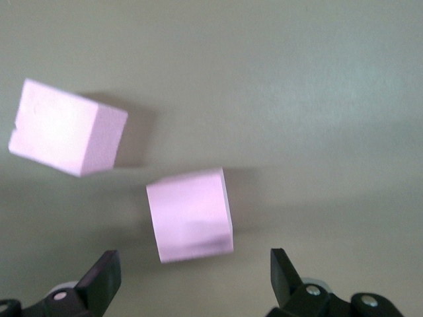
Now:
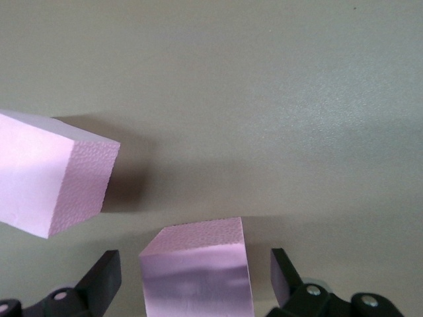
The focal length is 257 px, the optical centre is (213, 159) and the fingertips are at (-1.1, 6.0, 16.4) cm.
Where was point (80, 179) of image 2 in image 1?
[101, 137]
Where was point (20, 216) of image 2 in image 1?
[60, 160]
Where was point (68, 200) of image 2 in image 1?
[93, 151]
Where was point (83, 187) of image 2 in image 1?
[102, 143]
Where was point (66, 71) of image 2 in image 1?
[84, 56]
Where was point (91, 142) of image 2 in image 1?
[108, 109]
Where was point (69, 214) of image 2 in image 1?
[93, 162]
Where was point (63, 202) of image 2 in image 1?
[89, 152]
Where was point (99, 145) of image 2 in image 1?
[113, 112]
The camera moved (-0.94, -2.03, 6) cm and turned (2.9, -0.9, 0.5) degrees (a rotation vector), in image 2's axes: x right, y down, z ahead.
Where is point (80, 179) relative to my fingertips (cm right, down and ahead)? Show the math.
Match in image 1: (101, 137)
Lens distortion: small
Corrected for the turn = (101, 137) rotated by (-2.9, 0.9, -0.5) degrees = (106, 151)
Shift in y = 151 − 179 = -28 px
Pixels from centre = 151 − 159 = -8 px
Depth = (focal length × move down − pixels from centre × move ahead) / shift = (257 × (-2.03) − (-8) × 6) / (-28) = (-521.71 − (-48)) / (-28) = -473.71 / (-28) = 16.9 cm
Right of the camera = (x − centre x) × depth / focal length = (80 − 213) × 16.9 / 257 = -8.7 cm
Down from the camera = (y − centre y) × depth / focal length = (179 − 159) × 16.9 / 257 = 1.3 cm
Offset = (right, down, depth) − fingertips = (-8.7, 1.3, 16.9) − (-1.1, 6.0, 16.4) = (-7.6, -4.7, 0.5) cm
Between the fingers? no
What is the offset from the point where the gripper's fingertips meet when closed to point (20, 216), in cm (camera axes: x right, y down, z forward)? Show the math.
Match in image 1: (60, 160)
Lens distortion: small
Corrected for the turn = (60, 160) rotated by (-2.9, 0.9, -0.5) degrees = (65, 174)
Shift in x = 65 − 20 = 45 px
Pixels from centre = 65 − 213 = -148 px
Depth = (focal length × move right − pixels from centre × move ahead) / shift = (257 × (-0.94) − (-148) × 6) / 45 = (-241.58 − (-888)) / 45 = 646.42 / 45 = 14.4 cm
Right of the camera = (x − centre x) × depth / focal length = (20 − 213) × 14.4 / 257 = -10.8 cm
Down from the camera = (y − centre y) × depth / focal length = (216 − 159) × 14.4 / 257 = 3.2 cm
Offset = (right, down, depth) − fingertips = (-10.8, 3.2, 14.4) − (-1.1, 6.0, 16.4) = (-9.7, -2.8, -2.0) cm
Between the fingers? no
